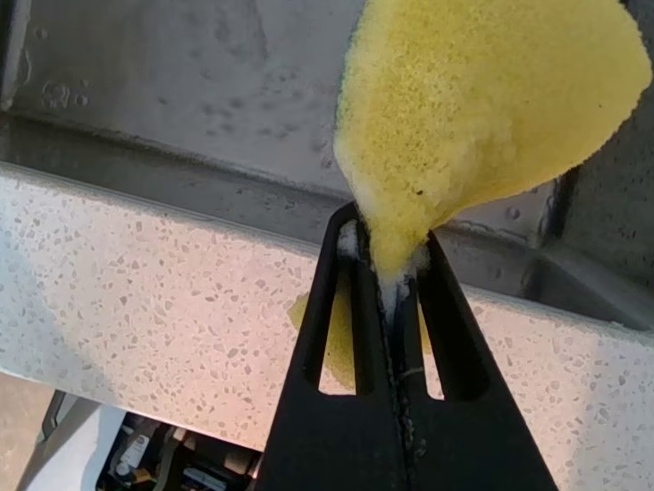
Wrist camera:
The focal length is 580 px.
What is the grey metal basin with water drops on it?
It's a sink.

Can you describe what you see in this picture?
My black gripper fingers are pinching a soapy yellow sponge over the edge of a metal sink and a pale speckled countertop, with some clutter below at the lower left.

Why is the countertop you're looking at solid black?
The countertop isn't black; it's a pale, speckled surface.

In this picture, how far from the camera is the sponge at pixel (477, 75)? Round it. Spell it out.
Eleven centimetres

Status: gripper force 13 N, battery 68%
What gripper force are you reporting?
13 N

